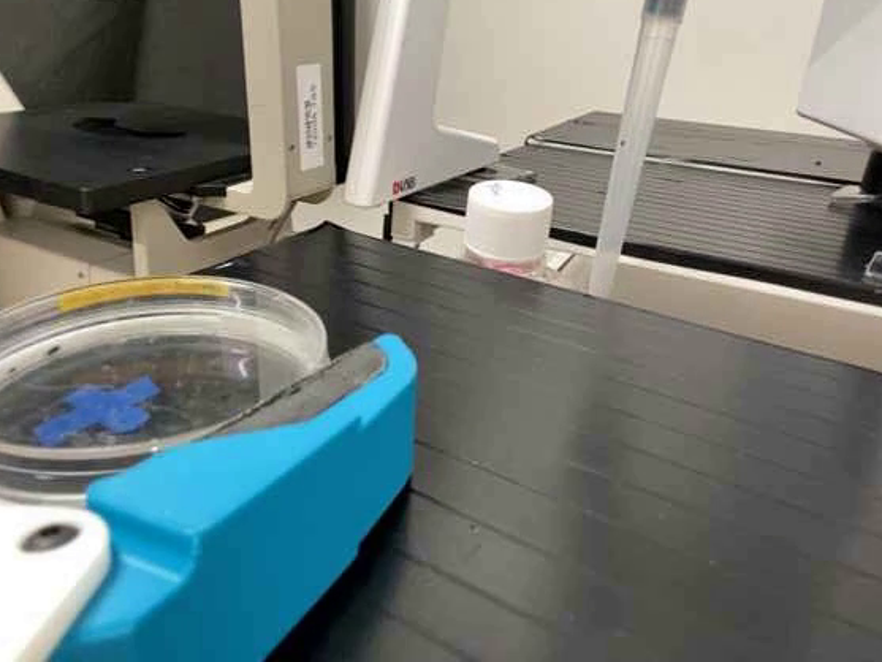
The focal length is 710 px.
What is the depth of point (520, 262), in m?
0.334
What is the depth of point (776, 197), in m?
0.500
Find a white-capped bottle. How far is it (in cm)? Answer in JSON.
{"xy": [509, 222], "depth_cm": 32.6}
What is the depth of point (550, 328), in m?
0.272
